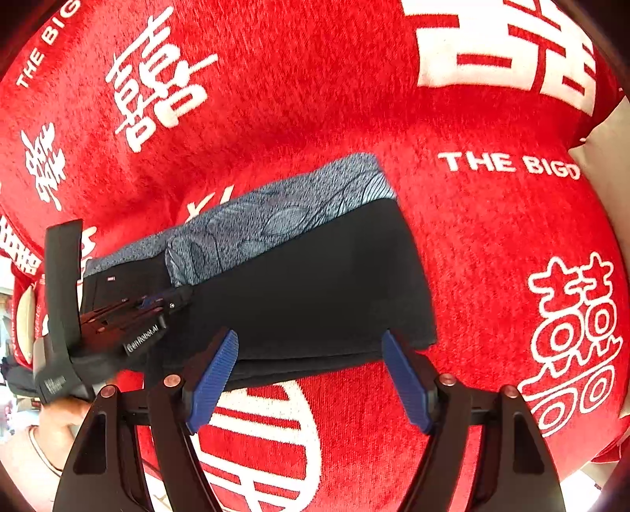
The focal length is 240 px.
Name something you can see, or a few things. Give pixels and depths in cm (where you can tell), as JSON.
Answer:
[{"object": "red blanket", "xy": [354, 117], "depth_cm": 22.4}, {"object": "cushion", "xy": [606, 157]}]

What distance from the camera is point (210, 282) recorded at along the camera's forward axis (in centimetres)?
20.8

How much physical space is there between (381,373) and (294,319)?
3.08 inches

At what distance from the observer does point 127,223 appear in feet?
1.204

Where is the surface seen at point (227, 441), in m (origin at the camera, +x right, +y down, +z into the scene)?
(-0.081, 0.170, 0.184)

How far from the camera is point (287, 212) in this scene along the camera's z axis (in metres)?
0.187

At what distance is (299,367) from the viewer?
161 mm

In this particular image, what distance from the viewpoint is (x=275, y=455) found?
16.7cm

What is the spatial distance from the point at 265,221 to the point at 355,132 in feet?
0.505

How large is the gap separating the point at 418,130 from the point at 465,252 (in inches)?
5.94

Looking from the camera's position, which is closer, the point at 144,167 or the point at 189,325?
the point at 189,325

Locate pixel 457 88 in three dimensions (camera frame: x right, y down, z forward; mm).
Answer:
(154, -188, 164)

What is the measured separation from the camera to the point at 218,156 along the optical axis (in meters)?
0.269

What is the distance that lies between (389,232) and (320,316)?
0.074 meters

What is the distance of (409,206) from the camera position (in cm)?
20.3

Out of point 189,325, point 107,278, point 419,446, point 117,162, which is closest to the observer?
point 419,446

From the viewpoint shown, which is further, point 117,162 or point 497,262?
point 117,162

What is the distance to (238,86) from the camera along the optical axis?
0.572 feet
